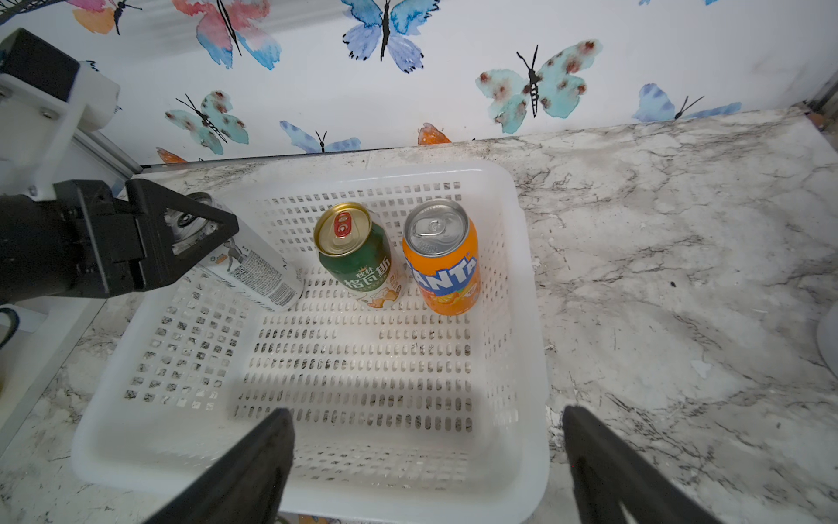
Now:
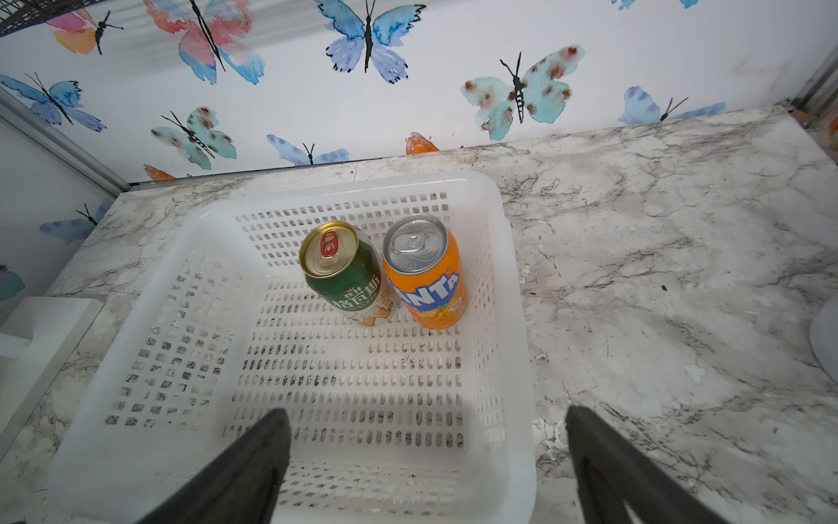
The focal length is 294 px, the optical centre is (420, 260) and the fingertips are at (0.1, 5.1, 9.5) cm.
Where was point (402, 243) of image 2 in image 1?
[423, 226]
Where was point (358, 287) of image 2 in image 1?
[369, 268]
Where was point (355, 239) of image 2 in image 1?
[368, 221]
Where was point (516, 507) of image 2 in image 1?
[528, 484]
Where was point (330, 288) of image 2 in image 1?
[342, 267]
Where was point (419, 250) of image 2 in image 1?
[440, 234]
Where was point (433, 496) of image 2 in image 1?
[445, 475]
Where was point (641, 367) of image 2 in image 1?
[647, 360]
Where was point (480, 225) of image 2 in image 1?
[494, 215]
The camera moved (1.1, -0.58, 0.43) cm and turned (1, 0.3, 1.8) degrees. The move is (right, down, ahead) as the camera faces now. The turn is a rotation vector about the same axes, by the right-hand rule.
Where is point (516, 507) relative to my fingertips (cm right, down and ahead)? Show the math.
Same point in image 1: (528, 484)
Lens distortion: small
With the camera's turn undone = (528, 484) rotated by (-1, -0.3, -1.8) degrees = (535, 488)
Shift in x = 535 - 516 = 19 px
Pixels from centre = 535 - 420 = 115 px
Depth = (focal length * move right - pixels from centre * move ahead) / shift = (294 * 1.1 - 115 * 0.43) / 19 = (323.4 - 49.45) / 19 = 273.95 / 19 = 14.4 cm
Right of the camera: about 4.7 cm
Down from the camera: about 11.3 cm
From the fingertips = (right, down, depth) - fingertips = (4.7, 11.3, 14.4) - (0.1, 5.1, 9.5) = (4.6, 6.2, 4.9) cm
Would the fingertips close on that exact spot? no
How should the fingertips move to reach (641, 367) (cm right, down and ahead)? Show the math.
Same point in image 1: (647, 360)
Lens distortion: small
With the camera's turn undone = (647, 360) rotated by (-1, -0.3, -1.8) degrees = (649, 358)
Shift in y = 358 - 367 = -9 px, too small to triangulate
Estimated depth: about 26.4 cm
Right of the camera: about 19.9 cm
Down from the camera: about 9.0 cm
From the fingertips = (right, down, depth) - fingertips = (19.9, 9.0, 26.4) - (0.1, 5.1, 9.5) = (19.8, 3.9, 16.9) cm
Would the fingertips close on that exact spot? no
